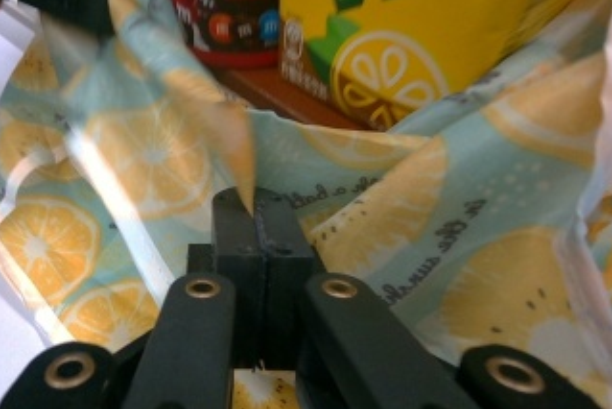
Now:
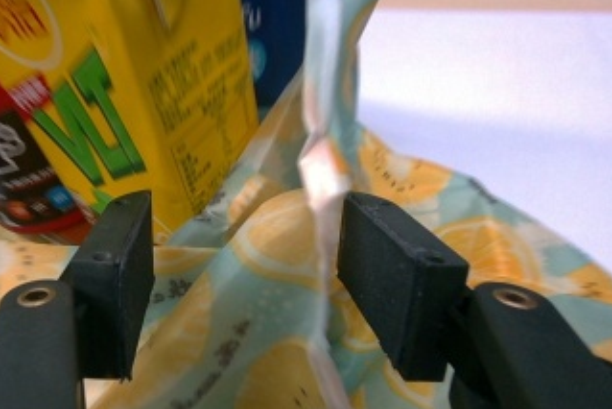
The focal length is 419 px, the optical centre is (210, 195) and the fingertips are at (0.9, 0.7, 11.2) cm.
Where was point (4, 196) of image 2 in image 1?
[213, 4]
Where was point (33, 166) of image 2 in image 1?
out of view
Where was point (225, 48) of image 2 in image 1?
out of view
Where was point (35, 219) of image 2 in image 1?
[231, 45]
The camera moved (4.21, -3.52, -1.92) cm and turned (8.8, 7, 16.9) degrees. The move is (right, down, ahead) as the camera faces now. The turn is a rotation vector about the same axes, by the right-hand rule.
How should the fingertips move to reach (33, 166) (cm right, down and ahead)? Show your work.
In image 1: out of view, so can't triangulate
Estimated depth ≈ 15.1 cm
Right of the camera = (x − centre x) × depth / focal length = (33 − 210) × 15.1 / 419 = -6.4 cm
Down from the camera = (y − centre y) × depth / focal length = (166 − 195) × 15.1 / 419 = -1.0 cm
From the fingertips = (right, down, depth) − fingertips = (-6.4, -1.0, 15.1) − (0.9, 0.7, 11.2) = (-7.3, -1.7, 3.9) cm
Between the fingers? no
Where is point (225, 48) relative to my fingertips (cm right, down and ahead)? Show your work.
In image 1: out of view, so can't triangulate
Estimated depth ≈ 11.8 cm
Right of the camera = (x − centre x) × depth / focal length = (225 − 210) × 11.8 / 419 = 0.4 cm
Down from the camera = (y − centre y) × depth / focal length = (48 − 195) × 11.8 / 419 = -4.1 cm
From the fingertips = (right, down, depth) − fingertips = (0.4, -4.1, 11.8) − (0.9, 0.7, 11.2) = (-0.5, -4.8, 0.6) cm
Between the fingers? no
